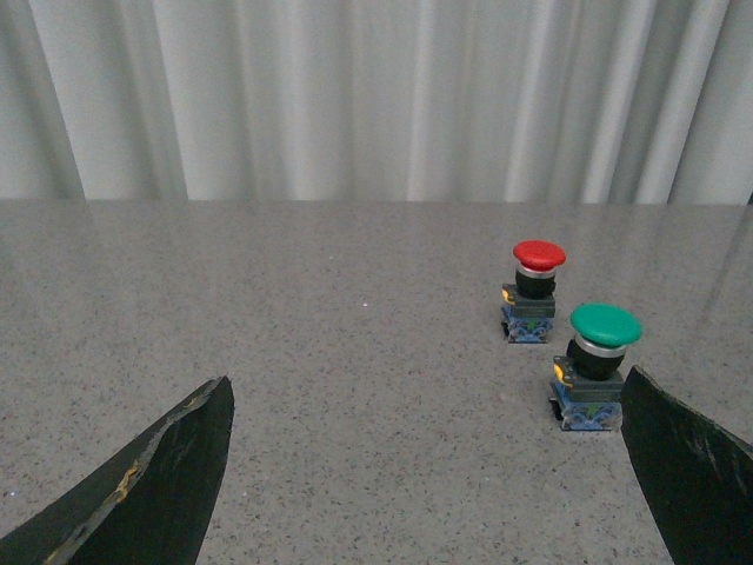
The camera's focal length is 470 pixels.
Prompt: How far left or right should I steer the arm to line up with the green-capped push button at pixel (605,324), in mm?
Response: Probably 119 millimetres to the right.

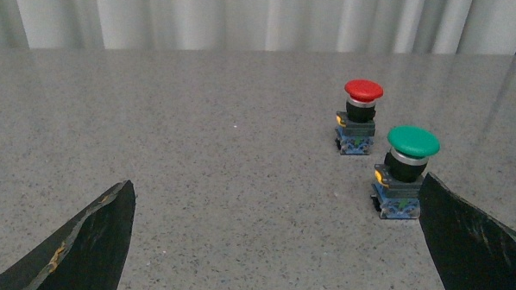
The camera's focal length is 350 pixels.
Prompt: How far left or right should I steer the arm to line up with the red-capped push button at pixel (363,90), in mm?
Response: Probably 114 millimetres to the right.

